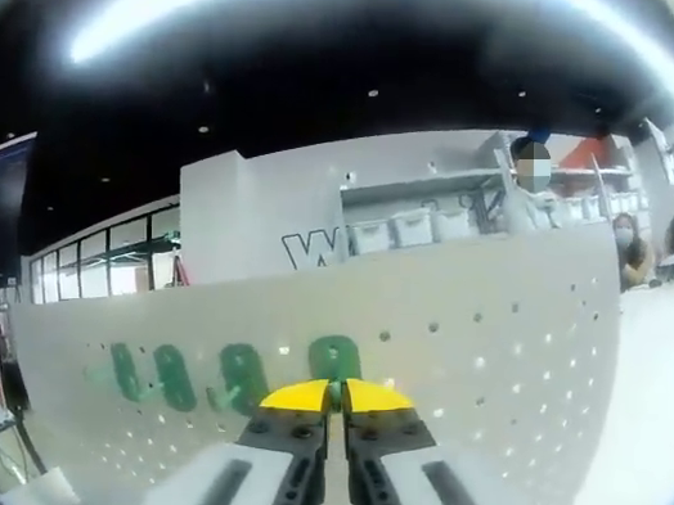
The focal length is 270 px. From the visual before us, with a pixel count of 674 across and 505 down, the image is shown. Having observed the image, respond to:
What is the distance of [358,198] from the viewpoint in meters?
2.296

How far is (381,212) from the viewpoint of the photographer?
8.342ft

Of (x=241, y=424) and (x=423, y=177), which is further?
(x=423, y=177)

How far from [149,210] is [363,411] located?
4.359m

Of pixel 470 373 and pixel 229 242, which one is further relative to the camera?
pixel 229 242

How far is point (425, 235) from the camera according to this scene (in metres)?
1.915

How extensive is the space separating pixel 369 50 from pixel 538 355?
7.084 feet

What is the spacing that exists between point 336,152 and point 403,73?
1.103 m

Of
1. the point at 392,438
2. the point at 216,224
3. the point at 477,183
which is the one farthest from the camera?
the point at 216,224

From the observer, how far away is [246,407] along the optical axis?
0.422ft

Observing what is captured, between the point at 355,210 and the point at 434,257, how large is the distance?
2.461 metres

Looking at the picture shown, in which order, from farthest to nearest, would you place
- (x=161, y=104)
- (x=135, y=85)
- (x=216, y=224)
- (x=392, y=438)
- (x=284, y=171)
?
(x=284, y=171), (x=216, y=224), (x=161, y=104), (x=135, y=85), (x=392, y=438)

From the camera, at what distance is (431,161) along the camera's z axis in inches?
103.43

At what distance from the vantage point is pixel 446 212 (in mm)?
1975

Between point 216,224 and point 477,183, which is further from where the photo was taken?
point 216,224

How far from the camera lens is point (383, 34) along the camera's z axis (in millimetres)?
1454

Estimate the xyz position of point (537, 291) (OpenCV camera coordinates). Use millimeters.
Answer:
(116, 22, 126)

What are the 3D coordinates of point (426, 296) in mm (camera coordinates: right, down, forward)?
(44, 22, 129)

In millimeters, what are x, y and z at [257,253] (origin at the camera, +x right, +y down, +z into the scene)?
(-792, 13, 2656)

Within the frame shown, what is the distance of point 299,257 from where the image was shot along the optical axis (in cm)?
264.3

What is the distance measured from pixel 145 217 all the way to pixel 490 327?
4.504 metres

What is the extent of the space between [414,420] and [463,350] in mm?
57

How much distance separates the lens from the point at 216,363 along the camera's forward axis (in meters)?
0.132
